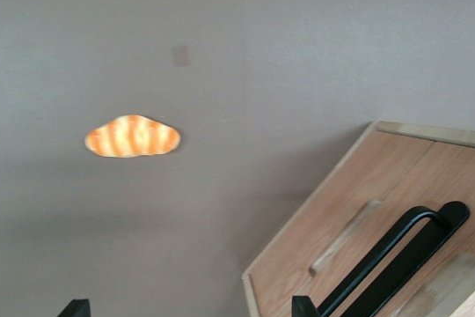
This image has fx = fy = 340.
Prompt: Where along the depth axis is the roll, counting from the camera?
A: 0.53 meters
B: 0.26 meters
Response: A

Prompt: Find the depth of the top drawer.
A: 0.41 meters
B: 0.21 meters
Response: A

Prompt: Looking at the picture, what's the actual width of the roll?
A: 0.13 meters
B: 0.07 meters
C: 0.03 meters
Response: B

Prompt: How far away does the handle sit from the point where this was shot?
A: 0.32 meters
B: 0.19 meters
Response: A

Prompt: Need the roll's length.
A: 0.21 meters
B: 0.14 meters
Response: B

